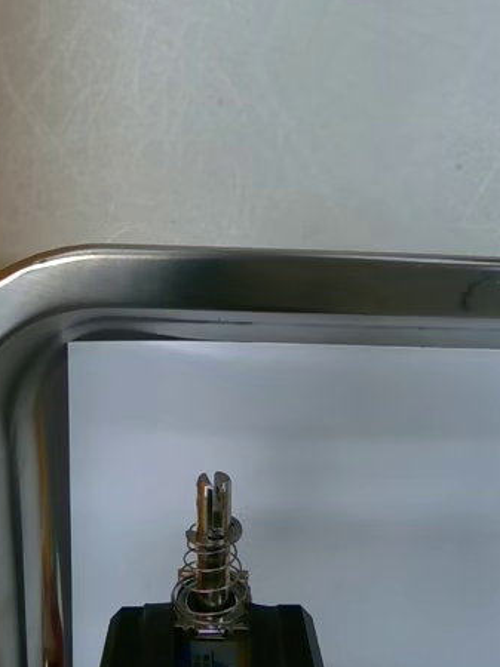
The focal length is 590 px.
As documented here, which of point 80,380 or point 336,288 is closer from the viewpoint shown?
point 336,288

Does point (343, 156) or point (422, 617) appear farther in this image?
point (422, 617)

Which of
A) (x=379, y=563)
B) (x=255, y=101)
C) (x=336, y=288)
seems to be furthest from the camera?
(x=379, y=563)

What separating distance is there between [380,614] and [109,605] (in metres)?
0.075

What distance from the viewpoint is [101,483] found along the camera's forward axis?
0.143 meters

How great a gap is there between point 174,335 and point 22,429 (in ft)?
0.132

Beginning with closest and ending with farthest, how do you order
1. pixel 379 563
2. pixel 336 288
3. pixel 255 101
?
pixel 336 288 < pixel 255 101 < pixel 379 563

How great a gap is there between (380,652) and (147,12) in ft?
0.574

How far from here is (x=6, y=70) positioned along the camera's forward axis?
0.124m

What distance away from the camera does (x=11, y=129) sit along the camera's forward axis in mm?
126

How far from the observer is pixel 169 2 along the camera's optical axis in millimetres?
127

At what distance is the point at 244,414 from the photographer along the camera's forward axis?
0.145 metres

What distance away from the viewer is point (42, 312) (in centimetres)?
10.6

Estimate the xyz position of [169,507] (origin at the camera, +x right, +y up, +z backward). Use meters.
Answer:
(-0.020, -0.044, -0.146)

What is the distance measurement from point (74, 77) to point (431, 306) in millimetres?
90

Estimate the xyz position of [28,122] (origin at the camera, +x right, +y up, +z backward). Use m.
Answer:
(-0.049, 0.047, -0.127)

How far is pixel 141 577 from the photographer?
149 mm

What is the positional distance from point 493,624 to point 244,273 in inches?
5.18

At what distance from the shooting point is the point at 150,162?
0.434 feet

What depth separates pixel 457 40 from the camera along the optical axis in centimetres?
13.9

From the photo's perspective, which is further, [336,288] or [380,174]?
[380,174]

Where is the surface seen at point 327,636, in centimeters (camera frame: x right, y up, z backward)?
(2.1, -8.4, -16.0)

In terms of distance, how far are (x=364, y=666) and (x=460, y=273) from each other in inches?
4.60
